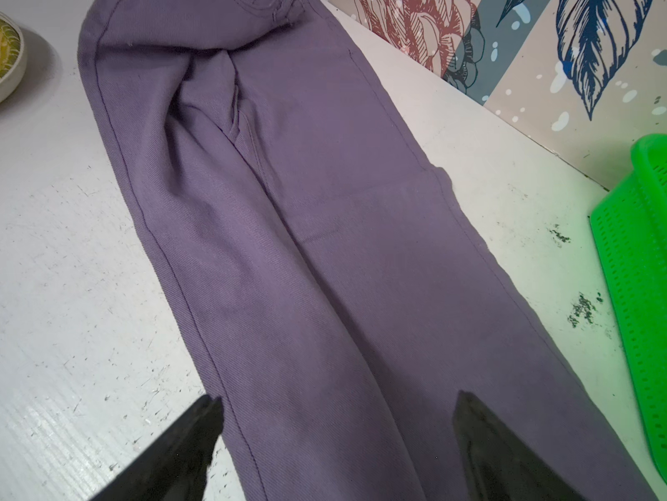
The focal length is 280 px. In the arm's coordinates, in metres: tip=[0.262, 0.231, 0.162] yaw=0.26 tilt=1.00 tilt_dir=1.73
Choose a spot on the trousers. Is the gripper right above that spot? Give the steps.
Trousers: pixel (349, 308)
Spot straight below the gripper: (308, 416)
Error right in the picture ≈ 0.034 m
Error up in the picture ≈ 0.083 m
Picture right, in the arm's axes = (cos(yaw), sin(yaw)) = (cos(0.26), sin(0.26)) = (0.966, 0.257)
Picture up, in the arm's axes = (-sin(yaw), cos(yaw)) = (-0.257, 0.966)
Move = error right · picture right + error up · picture up = 0.034 · (0.966, 0.257) + 0.083 · (-0.257, 0.966) = (0.012, 0.089) m
Goal = tip + move = (0.262, 0.231) + (0.012, 0.089) = (0.274, 0.320) m
Distance to move = √(0.012² + 0.089²) = 0.090 m
Lined up (within 0.02 m)? 0.090 ≥ 0.02, so no
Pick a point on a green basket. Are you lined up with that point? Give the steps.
Green basket: pixel (666, 221)
Spot straight below the gripper: (308, 416)
Error right in the picture ≈ 0.323 m
Error up in the picture ≈ 0.152 m
Picture right, in the arm's axes = (cos(yaw), sin(yaw)) = (cos(0.26), sin(0.26)) = (0.966, 0.257)
Picture up, in the arm's axes = (-sin(yaw), cos(yaw)) = (-0.257, 0.966)
Move = error right · picture right + error up · picture up = 0.323 · (0.966, 0.257) + 0.152 · (-0.257, 0.966) = (0.273, 0.230) m
Goal = tip + move = (0.262, 0.231) + (0.273, 0.230) = (0.535, 0.461) m
Distance to move = √(0.273² + 0.230²) = 0.357 m
Lined up (within 0.02 m)? 0.357 ≥ 0.02, so no
